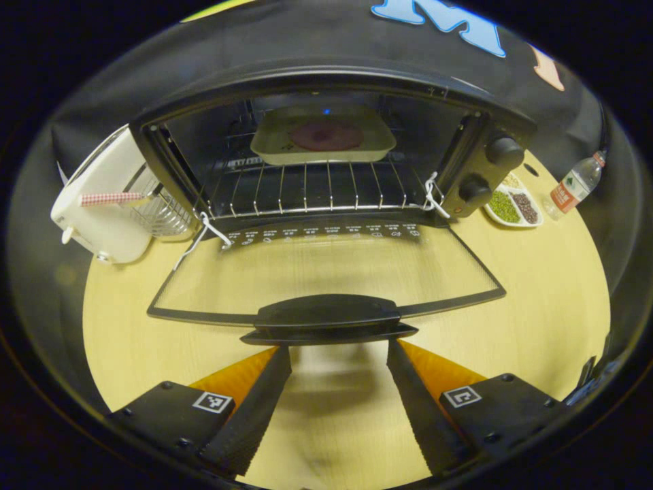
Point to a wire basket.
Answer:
[168,216]

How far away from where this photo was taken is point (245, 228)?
249 millimetres

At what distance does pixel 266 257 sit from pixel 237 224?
0.06 m

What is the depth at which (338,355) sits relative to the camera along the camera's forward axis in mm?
181

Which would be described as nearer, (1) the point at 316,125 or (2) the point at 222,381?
(2) the point at 222,381

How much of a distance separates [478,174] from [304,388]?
290mm

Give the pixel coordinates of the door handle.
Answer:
[328, 316]

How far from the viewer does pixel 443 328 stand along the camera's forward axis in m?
0.19

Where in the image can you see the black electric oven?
(332, 82)

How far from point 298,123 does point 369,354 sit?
32.4 cm

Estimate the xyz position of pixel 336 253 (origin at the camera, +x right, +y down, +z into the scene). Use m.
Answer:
(0.011, 0.010, 0.233)

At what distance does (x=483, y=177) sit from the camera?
0.546 ft

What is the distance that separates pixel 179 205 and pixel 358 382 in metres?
0.31

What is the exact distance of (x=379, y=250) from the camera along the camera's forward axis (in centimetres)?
23.3

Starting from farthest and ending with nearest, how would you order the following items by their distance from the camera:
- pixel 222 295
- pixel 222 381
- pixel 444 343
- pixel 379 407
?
pixel 222 295
pixel 444 343
pixel 379 407
pixel 222 381

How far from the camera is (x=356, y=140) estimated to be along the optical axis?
22.6cm

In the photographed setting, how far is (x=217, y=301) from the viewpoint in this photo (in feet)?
0.68

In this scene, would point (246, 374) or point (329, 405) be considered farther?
point (329, 405)

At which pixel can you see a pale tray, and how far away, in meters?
[324,138], 0.231 meters

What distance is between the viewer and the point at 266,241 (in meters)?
0.24

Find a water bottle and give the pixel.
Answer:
[572, 187]

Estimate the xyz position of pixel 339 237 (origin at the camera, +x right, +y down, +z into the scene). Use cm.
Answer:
(1.4, -0.9, 24.2)
